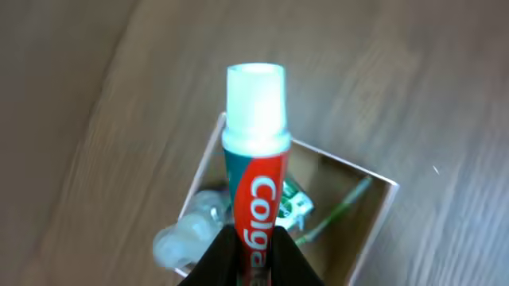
Which way should you move, and how far in each direction, so you point directly at the red Colgate toothpaste tube at (256, 175)?

Right: 0.1 centimetres, up: 3.4 centimetres.

Compute the distance along the gripper's forward axis from the finger tips to the container at (380, 208).

19.3 centimetres.

The container at (380, 208), left of the hand or right of it?

Right.

Tell me the distance from the camera to the red Colgate toothpaste tube at (256, 175).

6.9 centimetres.

